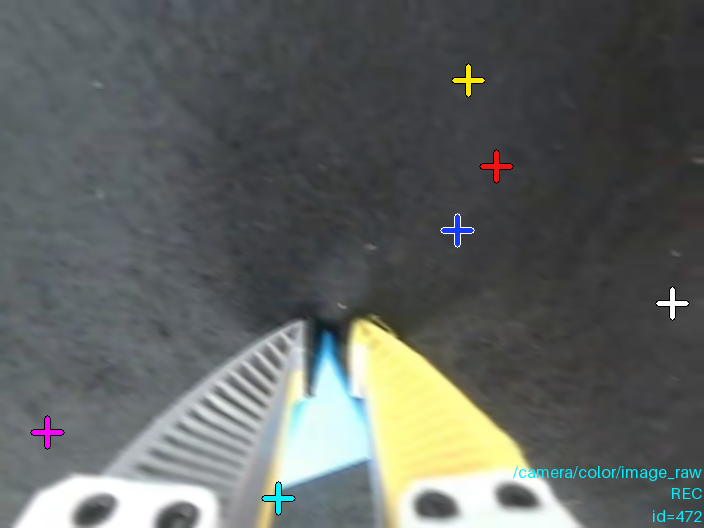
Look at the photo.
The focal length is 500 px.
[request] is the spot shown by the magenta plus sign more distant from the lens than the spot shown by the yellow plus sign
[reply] yes
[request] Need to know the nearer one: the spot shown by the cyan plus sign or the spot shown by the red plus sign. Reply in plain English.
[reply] Of the spot shown by the cyan plus sign and the spot shown by the red plus sign, the one in front from the camera's view is the spot shown by the red plus sign.
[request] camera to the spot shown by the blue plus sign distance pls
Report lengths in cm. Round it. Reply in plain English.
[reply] The photo places the spot shown by the blue plus sign at a depth of 9 centimetres.
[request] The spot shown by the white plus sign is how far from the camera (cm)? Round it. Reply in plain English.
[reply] The distance from the camera to the spot shown by the white plus sign is 10 centimetres.
